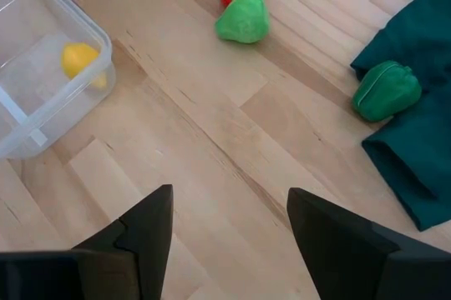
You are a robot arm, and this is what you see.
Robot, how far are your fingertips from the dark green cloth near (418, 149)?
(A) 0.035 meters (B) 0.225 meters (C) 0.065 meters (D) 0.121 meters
(B) 0.225 meters
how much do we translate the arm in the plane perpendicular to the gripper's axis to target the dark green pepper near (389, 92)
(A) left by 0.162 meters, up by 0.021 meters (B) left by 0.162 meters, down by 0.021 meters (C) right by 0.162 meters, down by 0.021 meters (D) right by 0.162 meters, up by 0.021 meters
(D) right by 0.162 meters, up by 0.021 meters
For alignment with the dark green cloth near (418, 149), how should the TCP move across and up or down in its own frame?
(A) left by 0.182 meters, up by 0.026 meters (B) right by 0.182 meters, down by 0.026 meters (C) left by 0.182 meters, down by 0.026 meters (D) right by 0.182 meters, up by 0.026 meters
(B) right by 0.182 meters, down by 0.026 meters
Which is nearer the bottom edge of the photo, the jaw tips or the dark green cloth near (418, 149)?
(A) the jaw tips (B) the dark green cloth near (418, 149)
(A) the jaw tips
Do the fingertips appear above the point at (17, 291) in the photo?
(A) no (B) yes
(B) yes
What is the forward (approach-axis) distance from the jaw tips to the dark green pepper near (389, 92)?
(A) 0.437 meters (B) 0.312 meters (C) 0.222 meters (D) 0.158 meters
(D) 0.158 meters
